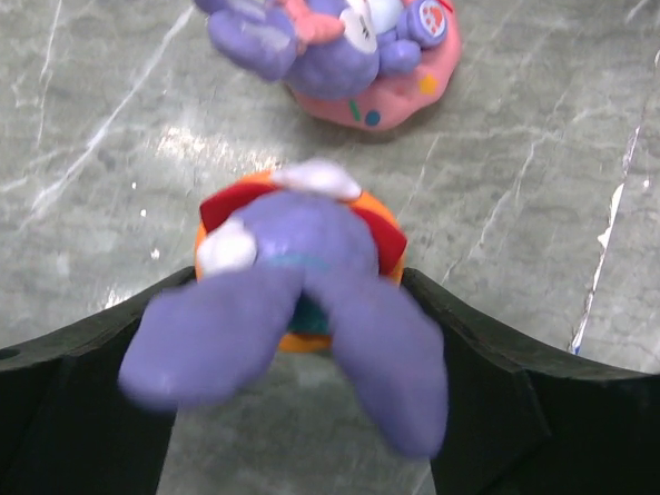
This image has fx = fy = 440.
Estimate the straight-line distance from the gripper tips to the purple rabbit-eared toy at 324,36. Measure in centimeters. roughly 7.9 cm
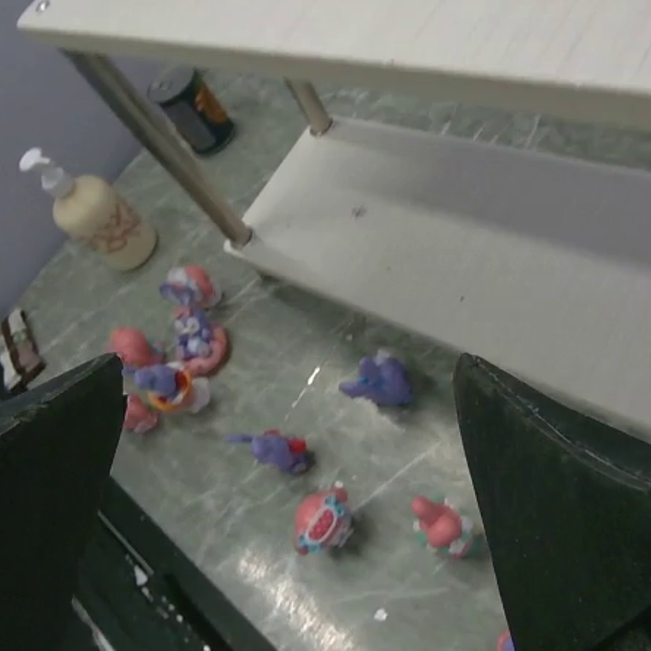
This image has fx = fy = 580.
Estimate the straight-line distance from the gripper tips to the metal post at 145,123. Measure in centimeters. roughly 38.2 cm
